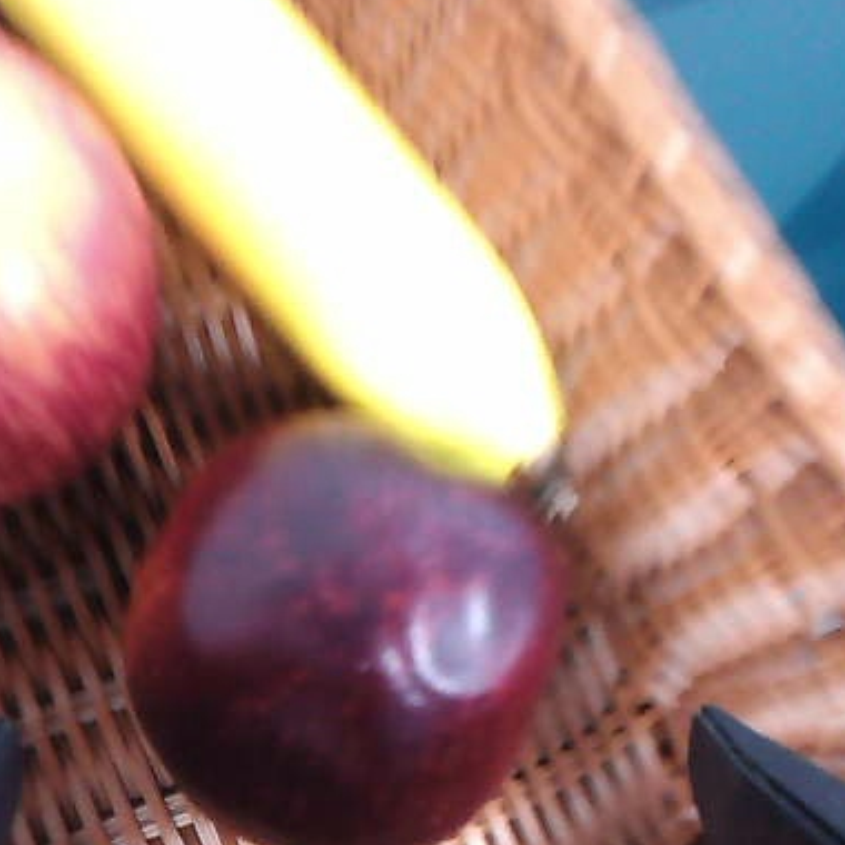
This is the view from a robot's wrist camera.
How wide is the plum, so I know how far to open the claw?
Approx. 2.3 inches
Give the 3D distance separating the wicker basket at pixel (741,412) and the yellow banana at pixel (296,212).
Approx. 3.0 inches
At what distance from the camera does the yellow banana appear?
Approx. 6.3 inches
